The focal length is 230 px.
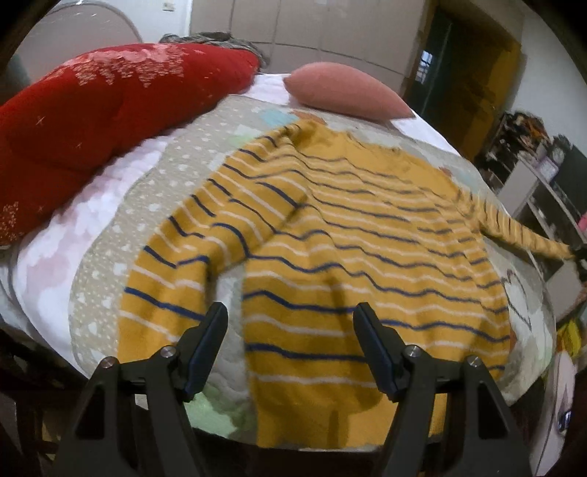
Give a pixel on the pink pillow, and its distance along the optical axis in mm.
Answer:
(345,95), 540 mm

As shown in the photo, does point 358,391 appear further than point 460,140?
No

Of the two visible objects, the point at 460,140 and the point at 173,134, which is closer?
the point at 173,134

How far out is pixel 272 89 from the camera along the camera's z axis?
0.769 m

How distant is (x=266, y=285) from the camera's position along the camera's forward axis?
17.5 cm

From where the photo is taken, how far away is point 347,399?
0.446 ft

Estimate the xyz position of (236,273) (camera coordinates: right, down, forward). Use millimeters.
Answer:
(-49, 25, 199)

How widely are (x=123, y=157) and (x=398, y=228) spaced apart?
0.484m

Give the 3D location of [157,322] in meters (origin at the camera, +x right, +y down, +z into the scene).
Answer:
(-0.104, 0.060, 0.148)

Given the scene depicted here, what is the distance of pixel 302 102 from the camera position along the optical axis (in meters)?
0.599

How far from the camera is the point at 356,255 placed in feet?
0.705

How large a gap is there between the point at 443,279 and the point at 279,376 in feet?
0.678

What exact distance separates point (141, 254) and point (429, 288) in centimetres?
28.2

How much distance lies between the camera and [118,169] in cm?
29.7

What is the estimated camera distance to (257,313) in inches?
6.27

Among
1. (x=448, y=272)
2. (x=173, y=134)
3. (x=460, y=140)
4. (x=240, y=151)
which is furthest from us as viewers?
(x=460, y=140)

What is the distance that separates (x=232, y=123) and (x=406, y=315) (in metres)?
0.480

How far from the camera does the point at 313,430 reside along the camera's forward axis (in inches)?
4.65
